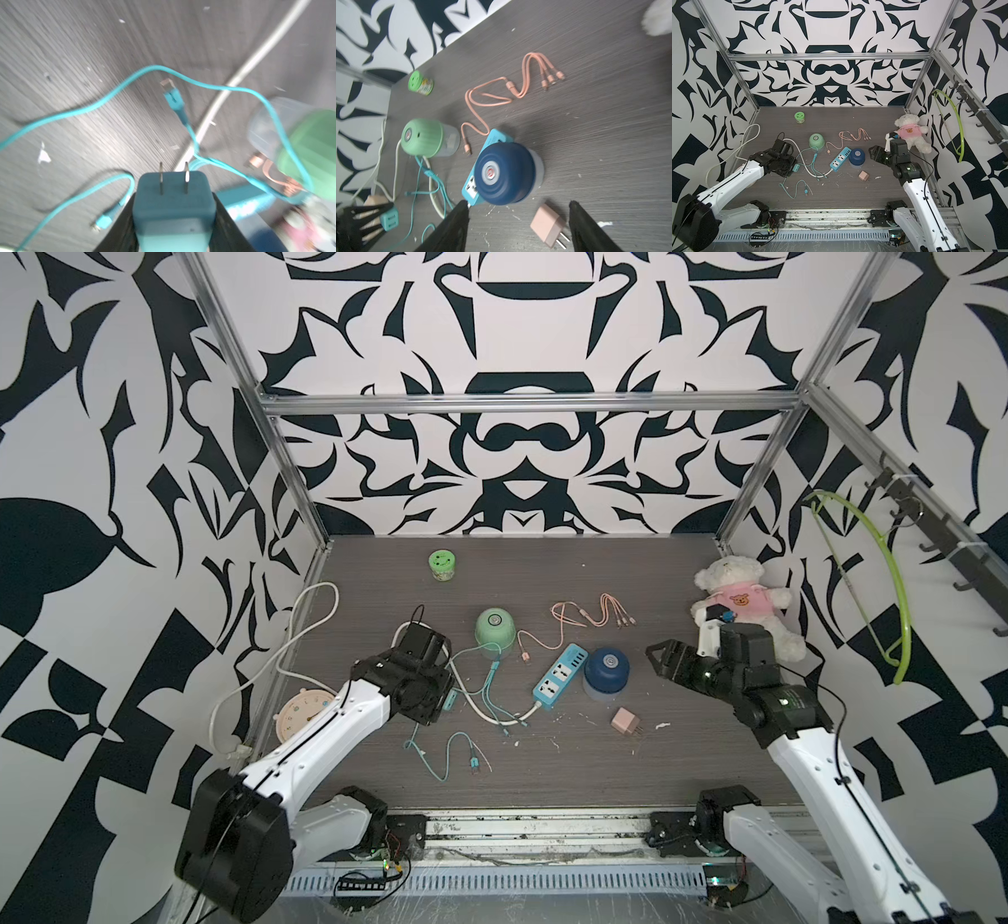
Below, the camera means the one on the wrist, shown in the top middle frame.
Tell me whether the pink charger plug at (548, 226) is left or right of the end effector.
right
What is the separation between the fingertips and the blue grinder at (504, 173) in centimeters? No need to be exact. Digits only.
9
how far forward must the claw go to be level with the pink charger plug at (548, 226)
Give it in centimeters. No need to be exact. Digits only.
8
